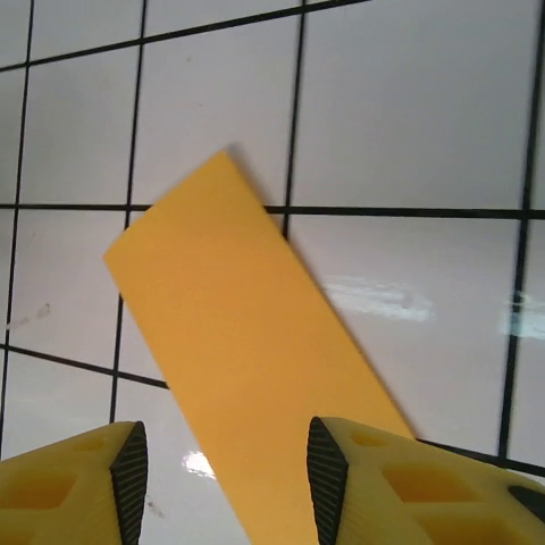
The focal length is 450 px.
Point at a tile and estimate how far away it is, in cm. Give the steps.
Position in the image: (416, 90)
Opposite edges: (301, 101), (527, 104)
Size in the image = sqrt((527 - 301)**2 + (104 - 101)**2) = 226 px
Physical size ~ 9.4 cm
Distance from the camera = focal length * physical size / size in the image = 450 * 9.4 / 226 = 18.7 cm
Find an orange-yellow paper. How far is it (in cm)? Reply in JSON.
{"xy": [254, 352], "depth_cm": 22.9}
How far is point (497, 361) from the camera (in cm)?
18.0
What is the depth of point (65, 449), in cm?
7.6
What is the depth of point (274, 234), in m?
0.23
